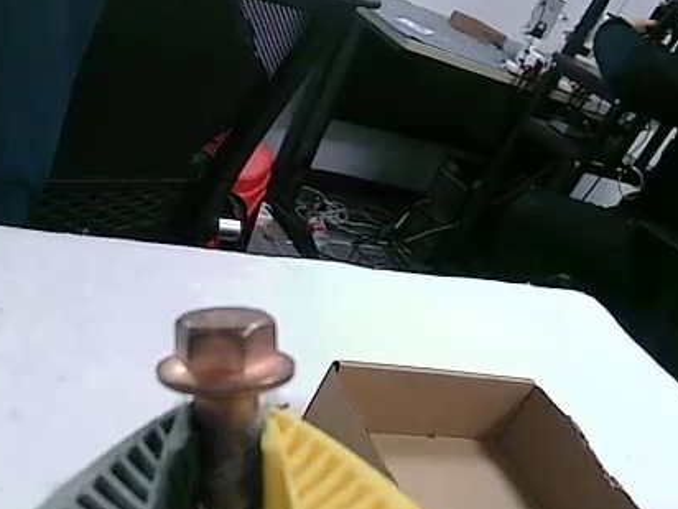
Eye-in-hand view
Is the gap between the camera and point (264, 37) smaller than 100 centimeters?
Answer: Yes
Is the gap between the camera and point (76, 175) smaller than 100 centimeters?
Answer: Yes
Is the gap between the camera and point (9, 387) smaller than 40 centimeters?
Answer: Yes
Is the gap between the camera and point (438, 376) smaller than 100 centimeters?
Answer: Yes
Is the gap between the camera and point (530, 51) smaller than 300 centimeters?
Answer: Yes
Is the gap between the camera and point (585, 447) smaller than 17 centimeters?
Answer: No
